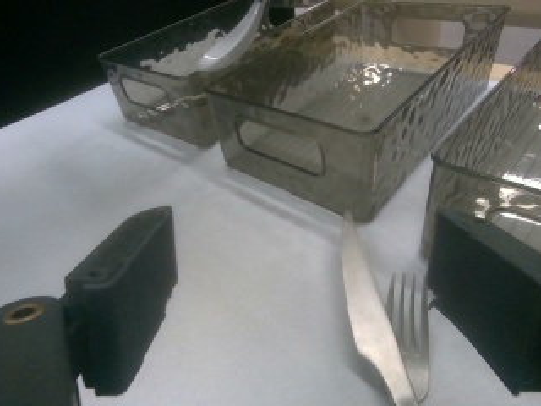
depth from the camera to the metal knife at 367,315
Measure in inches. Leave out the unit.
7.9
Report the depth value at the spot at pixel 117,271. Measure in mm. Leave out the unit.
65
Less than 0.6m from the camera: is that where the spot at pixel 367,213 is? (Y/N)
Y.
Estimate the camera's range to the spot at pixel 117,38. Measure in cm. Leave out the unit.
63.7
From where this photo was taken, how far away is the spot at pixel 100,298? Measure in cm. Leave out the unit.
6.1
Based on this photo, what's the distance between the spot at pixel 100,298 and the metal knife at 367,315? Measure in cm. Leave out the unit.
16.7
